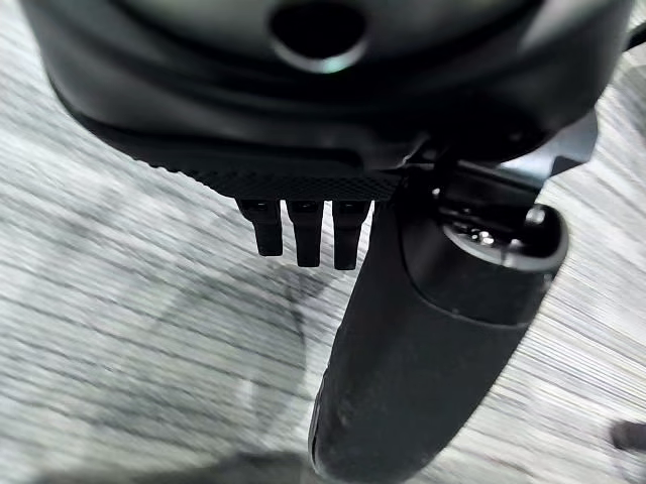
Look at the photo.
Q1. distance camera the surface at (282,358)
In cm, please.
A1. 19.3 cm.

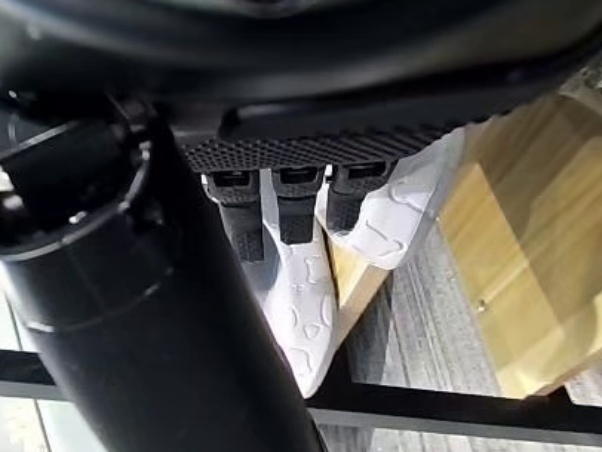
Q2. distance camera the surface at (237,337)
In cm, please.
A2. 6.1 cm.

